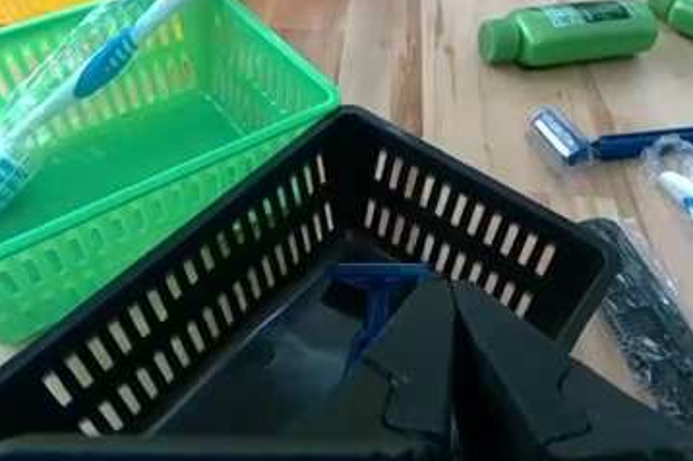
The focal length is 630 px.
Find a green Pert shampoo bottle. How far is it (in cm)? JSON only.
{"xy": [575, 31], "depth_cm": 34.1}
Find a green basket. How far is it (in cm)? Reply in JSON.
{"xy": [215, 97], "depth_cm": 30.9}
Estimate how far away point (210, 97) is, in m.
0.311
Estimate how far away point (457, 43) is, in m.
0.369
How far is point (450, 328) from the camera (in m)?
0.085
